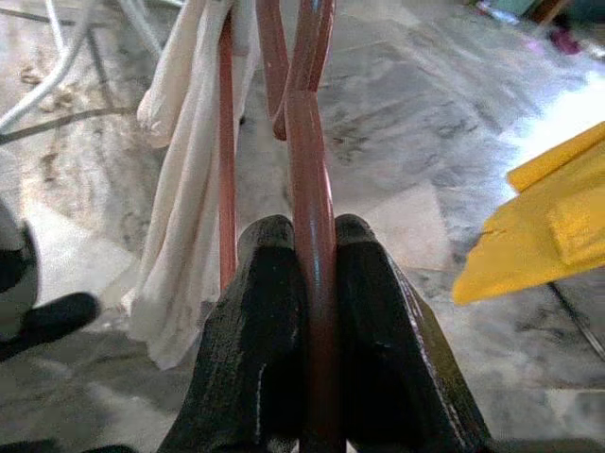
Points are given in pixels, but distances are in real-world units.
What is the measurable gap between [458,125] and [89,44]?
4.044ft

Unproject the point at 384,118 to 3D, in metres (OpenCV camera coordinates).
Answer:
(0.273, -0.358, 1.293)

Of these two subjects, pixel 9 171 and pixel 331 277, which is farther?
pixel 9 171

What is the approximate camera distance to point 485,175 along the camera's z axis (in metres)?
1.301

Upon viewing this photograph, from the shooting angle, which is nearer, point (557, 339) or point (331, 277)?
point (331, 277)

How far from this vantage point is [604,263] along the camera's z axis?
1.750 ft

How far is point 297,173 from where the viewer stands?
78mm

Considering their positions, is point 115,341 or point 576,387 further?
point 576,387

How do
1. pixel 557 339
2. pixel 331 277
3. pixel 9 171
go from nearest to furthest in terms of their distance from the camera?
1. pixel 331 277
2. pixel 9 171
3. pixel 557 339

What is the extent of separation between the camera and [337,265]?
7.1cm

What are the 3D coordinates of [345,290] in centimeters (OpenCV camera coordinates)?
(0.7, 1.1, 6.6)

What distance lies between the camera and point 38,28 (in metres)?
1.054

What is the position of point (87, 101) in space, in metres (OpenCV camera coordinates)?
(-0.561, -0.317, 0.979)

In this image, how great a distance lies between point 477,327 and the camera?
97.6cm

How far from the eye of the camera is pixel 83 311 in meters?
0.718

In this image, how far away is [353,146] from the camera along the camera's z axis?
1.179m

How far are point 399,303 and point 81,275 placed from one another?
2.782 ft

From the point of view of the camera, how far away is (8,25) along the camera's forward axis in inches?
40.57

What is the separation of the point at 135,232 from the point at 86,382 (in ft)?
1.028

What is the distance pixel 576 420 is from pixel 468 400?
116.8 centimetres

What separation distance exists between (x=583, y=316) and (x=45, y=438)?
1.326 metres

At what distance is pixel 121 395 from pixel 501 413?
82.1 cm

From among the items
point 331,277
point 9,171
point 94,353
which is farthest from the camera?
point 9,171
